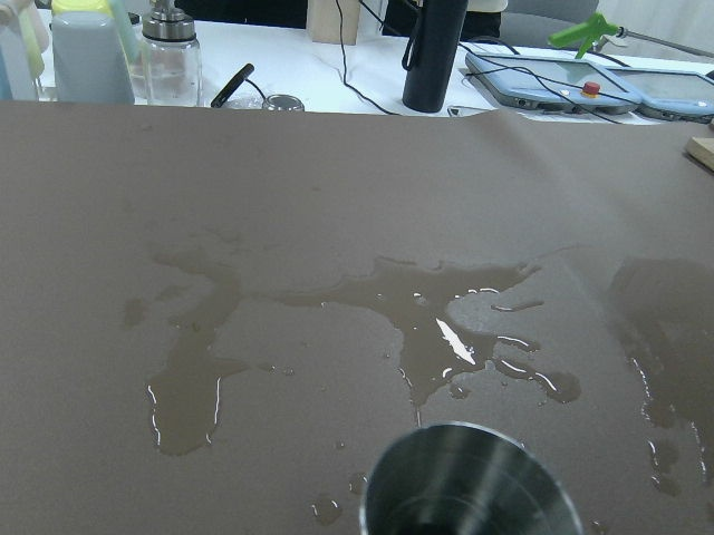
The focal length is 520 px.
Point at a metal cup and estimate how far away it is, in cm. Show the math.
Pixel: (450, 478)
Opposite edges: (369, 478), (553, 478)
Span in pixels = 553 − 369 = 184 px
True span ≈ 4.2 cm
Depth = focal length × true span / span in pixels = 520 × 4.2 / 184 = 11.9 cm
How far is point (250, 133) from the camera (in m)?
0.487
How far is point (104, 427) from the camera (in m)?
0.238
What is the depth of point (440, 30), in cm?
78.5
